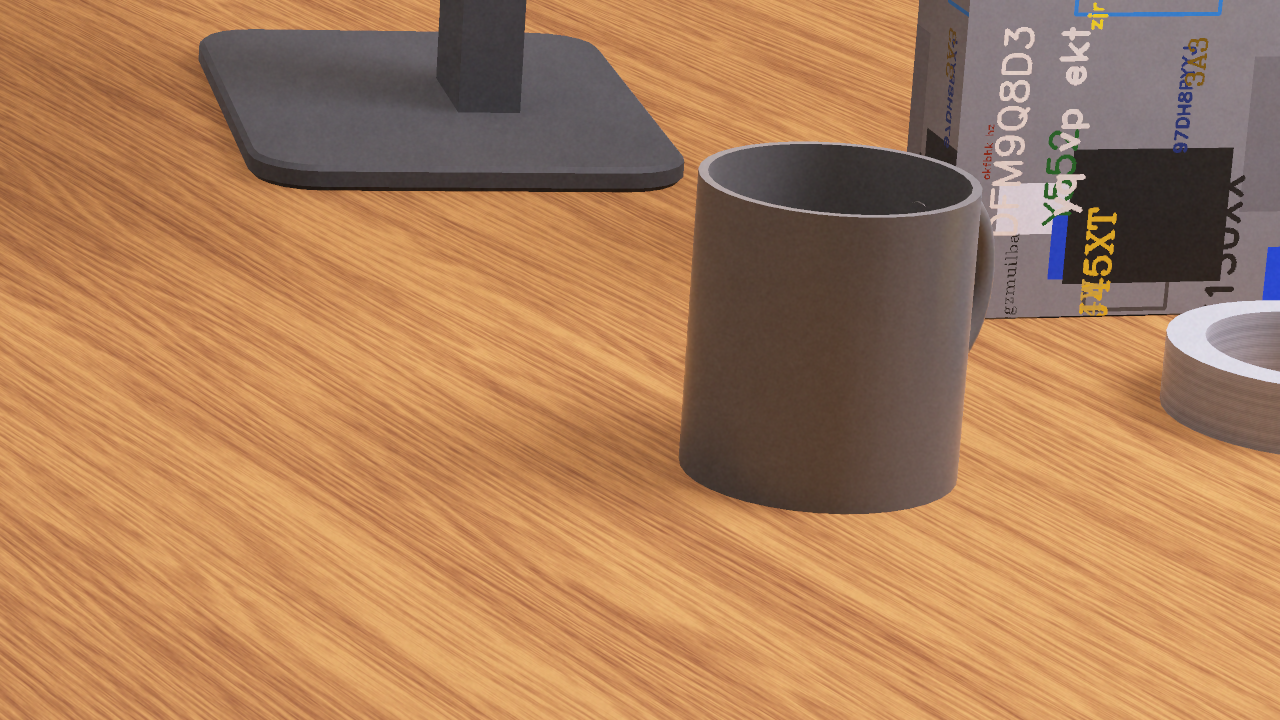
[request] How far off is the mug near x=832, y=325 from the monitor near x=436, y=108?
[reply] ~0.46 meters
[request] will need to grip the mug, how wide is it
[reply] ~0.09 meters
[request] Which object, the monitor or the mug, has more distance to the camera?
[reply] the monitor
